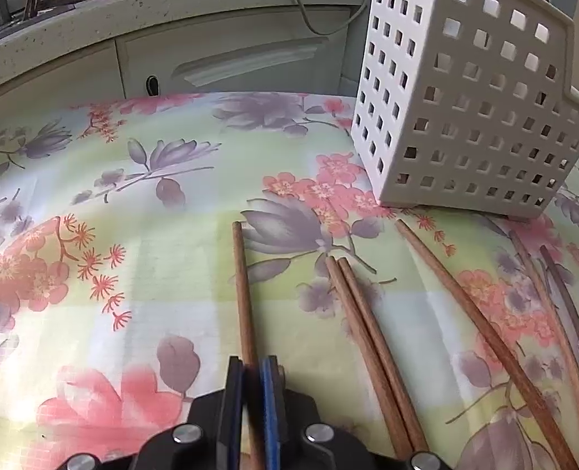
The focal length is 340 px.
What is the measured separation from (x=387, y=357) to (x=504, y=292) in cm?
9.4

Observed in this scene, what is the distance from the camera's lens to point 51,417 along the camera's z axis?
0.321 ft

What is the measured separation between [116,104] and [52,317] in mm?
225

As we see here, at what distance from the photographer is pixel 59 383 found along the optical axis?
0.11 meters

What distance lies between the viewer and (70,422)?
98 mm

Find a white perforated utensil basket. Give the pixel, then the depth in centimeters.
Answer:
[465, 102], 14.6 centimeters

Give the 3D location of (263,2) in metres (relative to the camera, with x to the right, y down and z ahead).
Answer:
(-0.024, -0.317, 0.385)

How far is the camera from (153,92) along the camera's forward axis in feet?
1.25

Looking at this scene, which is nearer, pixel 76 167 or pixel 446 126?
pixel 446 126

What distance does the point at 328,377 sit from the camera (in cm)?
12.7

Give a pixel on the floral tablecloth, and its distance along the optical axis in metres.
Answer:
(43, 263), 0.144 metres

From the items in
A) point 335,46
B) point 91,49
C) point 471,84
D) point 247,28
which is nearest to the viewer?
point 471,84

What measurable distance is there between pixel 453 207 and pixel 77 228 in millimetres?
222

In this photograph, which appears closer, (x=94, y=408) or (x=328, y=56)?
(x=94, y=408)

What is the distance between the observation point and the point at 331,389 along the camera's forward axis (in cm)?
12.4

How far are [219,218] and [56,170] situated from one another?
0.14 metres

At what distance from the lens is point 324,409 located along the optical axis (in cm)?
11.8

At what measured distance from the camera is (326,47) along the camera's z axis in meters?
0.57

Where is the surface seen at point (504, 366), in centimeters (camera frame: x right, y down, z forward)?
(10.9, 5.9, 13.6)
